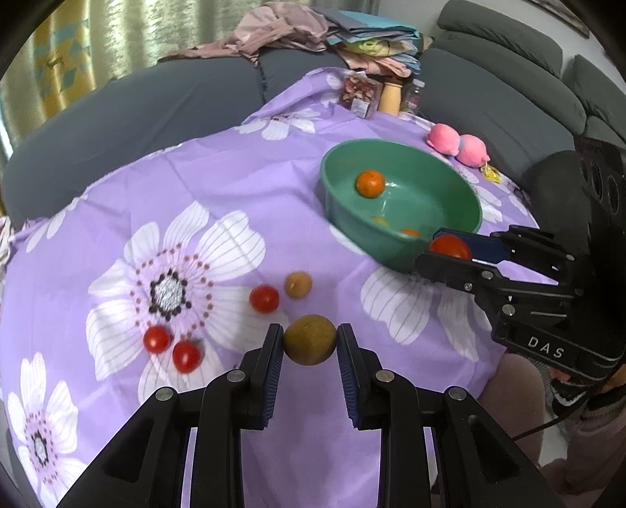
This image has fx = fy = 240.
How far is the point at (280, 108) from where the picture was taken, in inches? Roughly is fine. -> It's 21in away.
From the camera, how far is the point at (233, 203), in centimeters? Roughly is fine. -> About 29cm.
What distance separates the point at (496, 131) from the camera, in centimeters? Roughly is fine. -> Roughly 52cm from the viewpoint.
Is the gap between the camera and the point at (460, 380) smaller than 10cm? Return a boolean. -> False
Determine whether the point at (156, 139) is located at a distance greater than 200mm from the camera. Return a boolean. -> True
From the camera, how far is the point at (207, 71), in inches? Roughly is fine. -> 16in from the camera.
